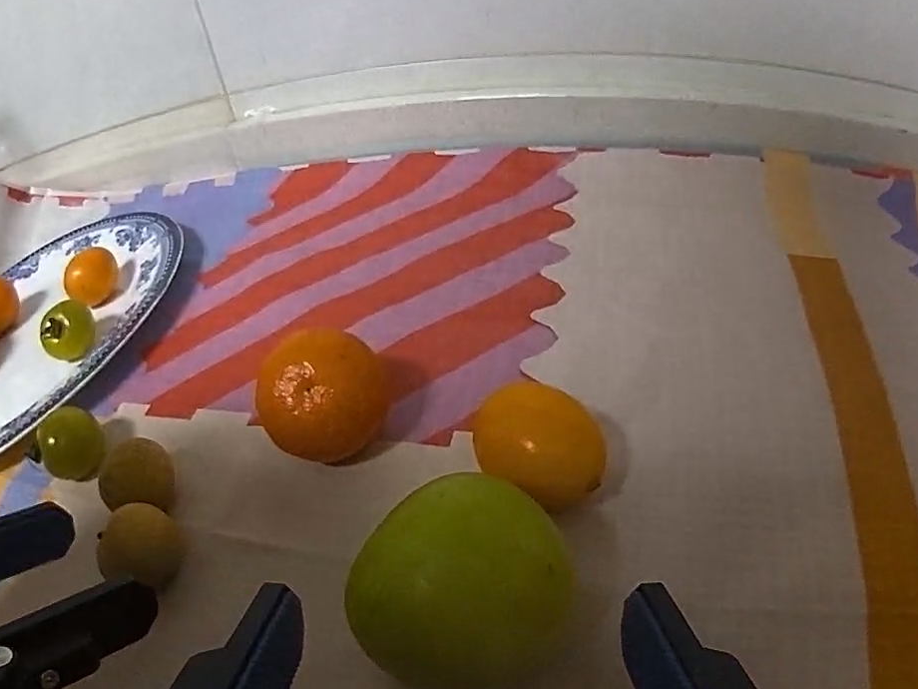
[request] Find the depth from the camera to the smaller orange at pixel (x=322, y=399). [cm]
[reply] 17.3 centimeters
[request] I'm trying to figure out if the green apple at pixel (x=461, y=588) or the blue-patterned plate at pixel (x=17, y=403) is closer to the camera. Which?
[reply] the green apple
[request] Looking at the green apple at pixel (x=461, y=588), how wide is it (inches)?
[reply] 1.8 inches
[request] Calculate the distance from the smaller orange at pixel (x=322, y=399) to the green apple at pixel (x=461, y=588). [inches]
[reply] 3.2 inches
